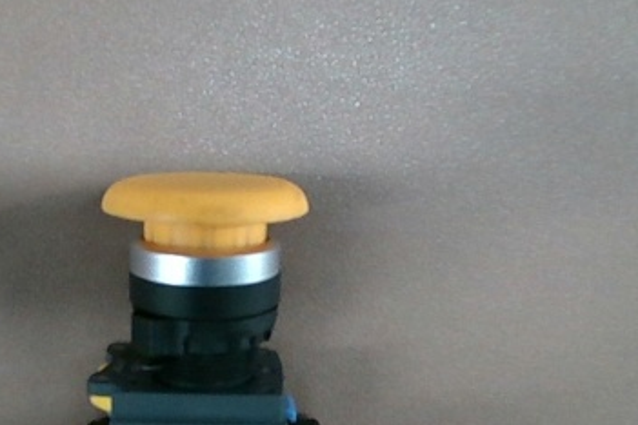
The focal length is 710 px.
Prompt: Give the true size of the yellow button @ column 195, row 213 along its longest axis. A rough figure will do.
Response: Probably 38mm.

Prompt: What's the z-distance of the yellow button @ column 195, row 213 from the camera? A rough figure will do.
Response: The yellow button @ column 195, row 213 sits about 133mm away.

